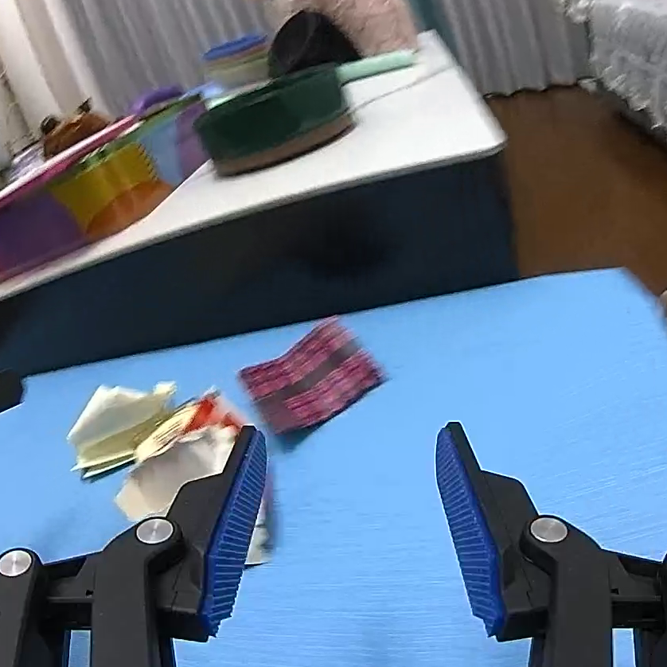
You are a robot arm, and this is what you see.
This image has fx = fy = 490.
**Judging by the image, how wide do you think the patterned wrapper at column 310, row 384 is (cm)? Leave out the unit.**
5.0

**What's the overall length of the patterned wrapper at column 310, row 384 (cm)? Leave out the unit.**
7.3

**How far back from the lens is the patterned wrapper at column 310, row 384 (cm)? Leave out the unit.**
29.1

